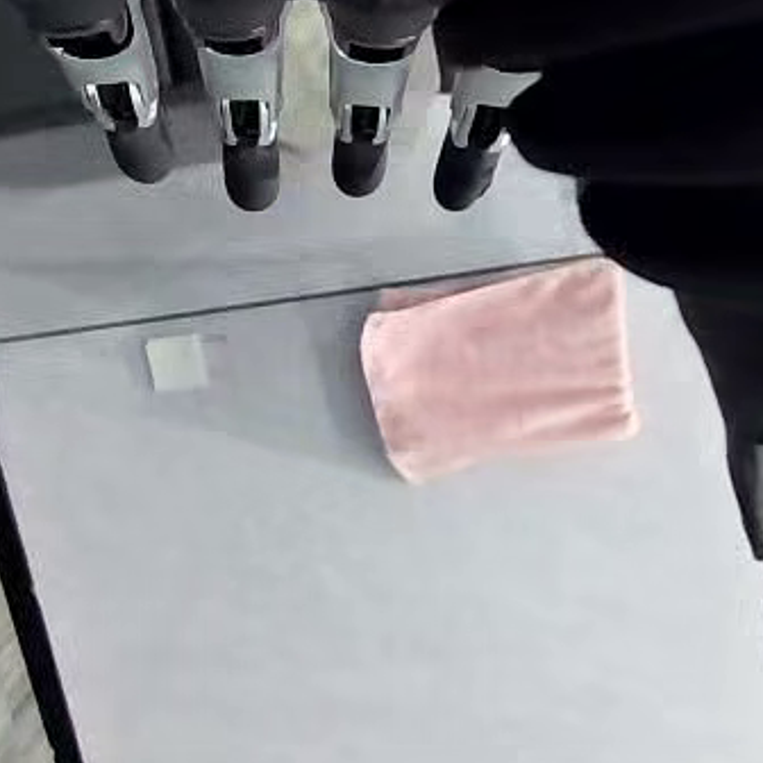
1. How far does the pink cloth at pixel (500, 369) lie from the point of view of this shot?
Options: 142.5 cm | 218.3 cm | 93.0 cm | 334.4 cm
93.0 cm
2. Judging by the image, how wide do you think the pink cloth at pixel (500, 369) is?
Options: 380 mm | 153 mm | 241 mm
241 mm
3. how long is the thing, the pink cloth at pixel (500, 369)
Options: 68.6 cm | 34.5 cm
34.5 cm
